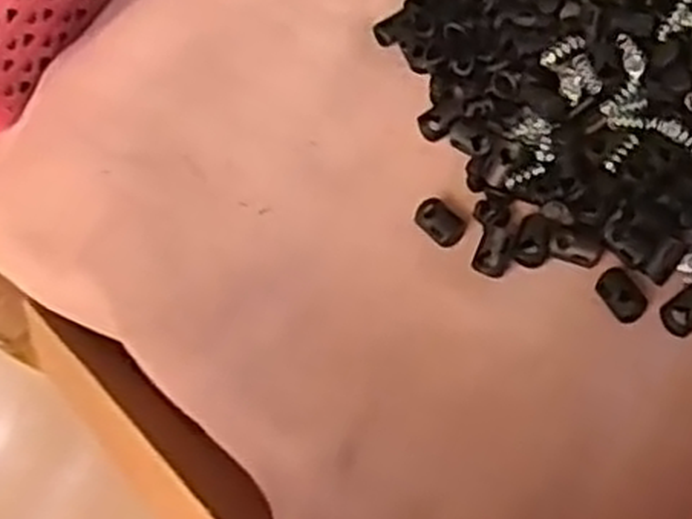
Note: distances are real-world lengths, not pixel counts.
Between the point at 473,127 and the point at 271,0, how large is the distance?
0.375 ft

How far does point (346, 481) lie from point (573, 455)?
0.273 feet

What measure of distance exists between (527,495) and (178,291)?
163 millimetres

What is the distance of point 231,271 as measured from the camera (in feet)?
1.30

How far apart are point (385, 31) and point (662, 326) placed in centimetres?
18.4

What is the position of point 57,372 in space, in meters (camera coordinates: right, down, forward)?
(-0.240, 0.094, 0.887)

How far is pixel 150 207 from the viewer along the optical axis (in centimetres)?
40.4

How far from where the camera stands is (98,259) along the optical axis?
0.41 m

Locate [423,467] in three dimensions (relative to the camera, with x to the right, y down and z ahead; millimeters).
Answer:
(30, 73, 338)

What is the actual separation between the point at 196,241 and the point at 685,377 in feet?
0.67

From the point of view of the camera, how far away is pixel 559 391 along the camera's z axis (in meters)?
0.33

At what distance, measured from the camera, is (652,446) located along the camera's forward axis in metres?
0.32

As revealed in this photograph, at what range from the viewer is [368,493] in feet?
1.14

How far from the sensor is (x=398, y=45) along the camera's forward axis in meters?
0.41

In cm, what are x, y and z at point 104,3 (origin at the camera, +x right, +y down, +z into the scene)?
(-11.3, -12.6, 46.8)

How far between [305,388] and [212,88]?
0.14 metres

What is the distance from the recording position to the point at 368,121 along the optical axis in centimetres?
40.7

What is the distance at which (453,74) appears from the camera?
0.40m
